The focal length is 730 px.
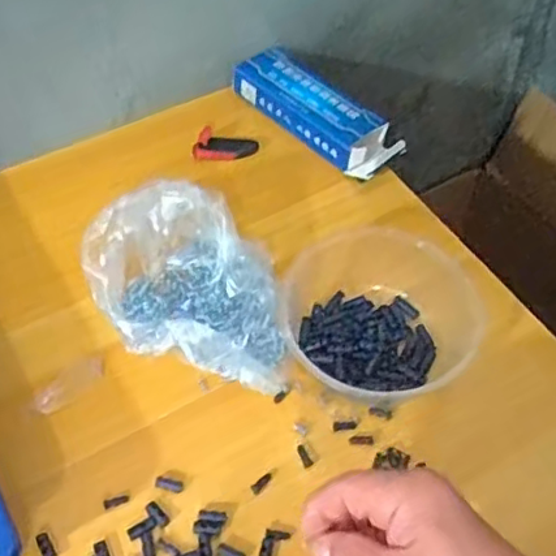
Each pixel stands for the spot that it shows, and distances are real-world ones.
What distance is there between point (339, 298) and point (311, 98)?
208 millimetres

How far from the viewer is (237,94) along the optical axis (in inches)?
28.56

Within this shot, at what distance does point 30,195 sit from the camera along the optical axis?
2.160 ft

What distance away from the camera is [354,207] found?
2.150 ft

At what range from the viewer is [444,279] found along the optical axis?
21.65 inches

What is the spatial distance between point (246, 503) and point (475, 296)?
0.223m

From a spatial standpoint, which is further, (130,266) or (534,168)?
(534,168)

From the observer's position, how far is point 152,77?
2.290ft

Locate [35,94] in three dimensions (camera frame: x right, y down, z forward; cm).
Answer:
(-20.8, -15.8, 62.9)

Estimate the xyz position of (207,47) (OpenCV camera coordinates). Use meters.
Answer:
(-0.069, -0.227, 0.720)

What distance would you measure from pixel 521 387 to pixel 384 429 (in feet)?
0.345

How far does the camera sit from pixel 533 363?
0.536 metres

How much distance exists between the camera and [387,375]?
53.7 cm

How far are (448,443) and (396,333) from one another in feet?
0.297

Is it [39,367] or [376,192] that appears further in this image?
[376,192]

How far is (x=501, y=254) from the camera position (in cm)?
110.7

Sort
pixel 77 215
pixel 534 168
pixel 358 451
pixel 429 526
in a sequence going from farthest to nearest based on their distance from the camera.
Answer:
pixel 534 168 → pixel 77 215 → pixel 358 451 → pixel 429 526

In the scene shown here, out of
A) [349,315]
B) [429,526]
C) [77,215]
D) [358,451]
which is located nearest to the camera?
[429,526]

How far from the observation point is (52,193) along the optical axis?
66.0 centimetres

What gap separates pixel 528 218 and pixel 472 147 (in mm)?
137

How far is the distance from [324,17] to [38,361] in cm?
46.8

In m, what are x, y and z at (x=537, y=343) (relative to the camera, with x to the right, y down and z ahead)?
(0.196, 0.049, 0.550)
